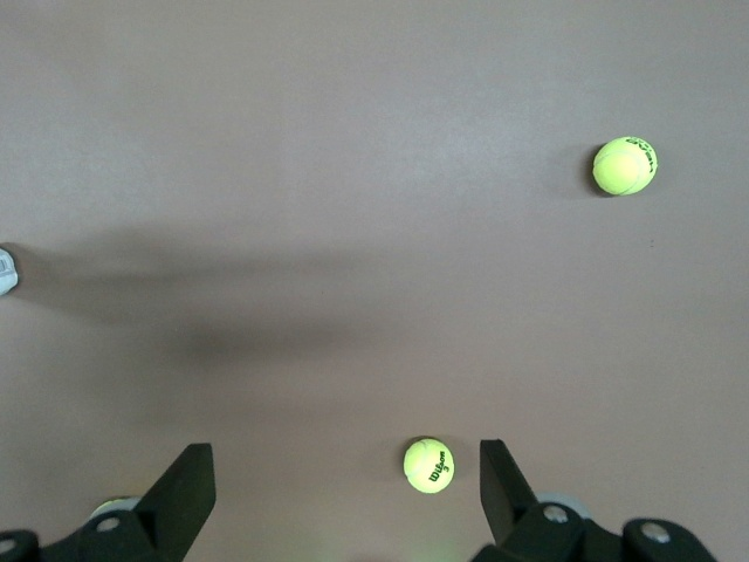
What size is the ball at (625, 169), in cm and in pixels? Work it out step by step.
Real size ≈ 6.5 cm
Edges: (625, 137), (625, 194)
Size in the image = 194 − 137 = 57 px
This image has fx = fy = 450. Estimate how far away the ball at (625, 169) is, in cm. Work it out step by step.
Distance = focal length × real size ÷ size in the image = 450 × 6.5 ÷ 57 = 51.3 cm
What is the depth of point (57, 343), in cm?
63.0
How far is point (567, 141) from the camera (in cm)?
56.0
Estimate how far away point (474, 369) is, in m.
0.624
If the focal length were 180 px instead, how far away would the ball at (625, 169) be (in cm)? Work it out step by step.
Distance = focal length × real size ÷ size in the image = 180 × 6.5 ÷ 57 = 20.5 cm
